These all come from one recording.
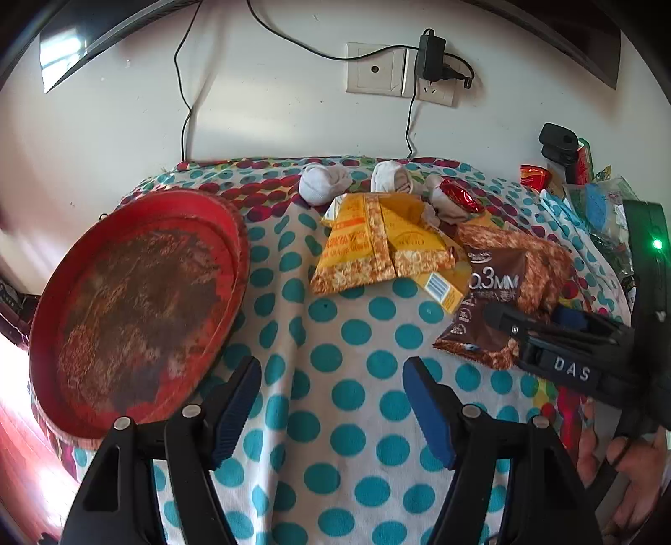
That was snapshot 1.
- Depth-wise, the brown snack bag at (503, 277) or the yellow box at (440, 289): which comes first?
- the brown snack bag
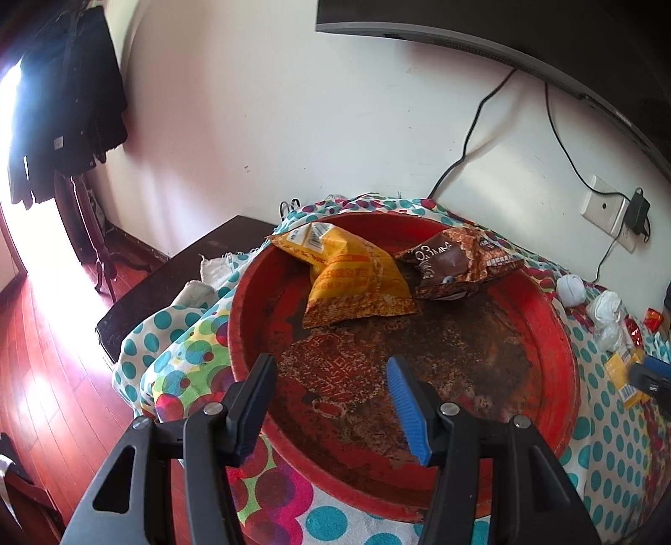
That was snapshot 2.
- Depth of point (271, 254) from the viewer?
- 9.1 inches
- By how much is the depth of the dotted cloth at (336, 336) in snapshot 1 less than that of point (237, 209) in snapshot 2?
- 18.8 inches
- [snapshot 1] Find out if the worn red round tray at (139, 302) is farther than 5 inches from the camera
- yes
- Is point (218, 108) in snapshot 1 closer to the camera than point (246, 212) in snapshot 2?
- yes
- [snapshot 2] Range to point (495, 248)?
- 8.4 inches
